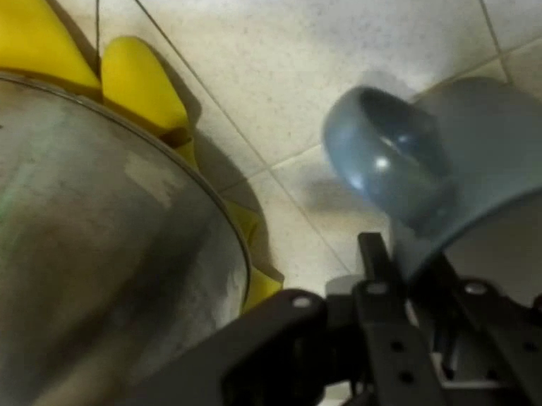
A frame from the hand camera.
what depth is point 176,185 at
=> about 198 mm
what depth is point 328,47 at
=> about 202 mm
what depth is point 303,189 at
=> about 250 mm
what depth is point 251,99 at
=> about 219 mm
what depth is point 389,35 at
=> about 198 mm
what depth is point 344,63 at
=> about 206 mm
